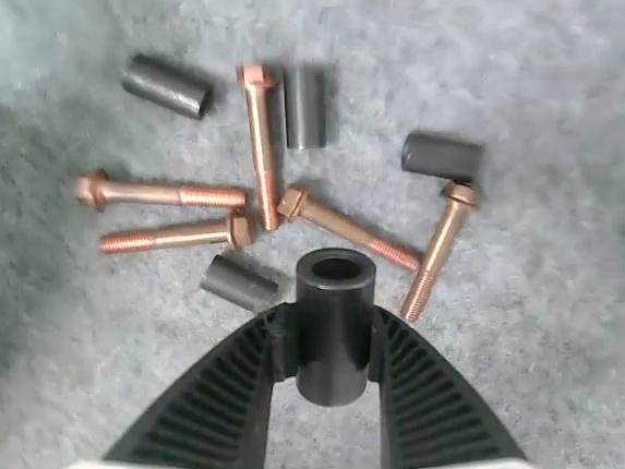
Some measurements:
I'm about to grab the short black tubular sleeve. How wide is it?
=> roughly 0.02 m
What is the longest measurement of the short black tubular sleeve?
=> roughly 0.04 m
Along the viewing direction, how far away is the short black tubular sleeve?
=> roughly 0.12 m
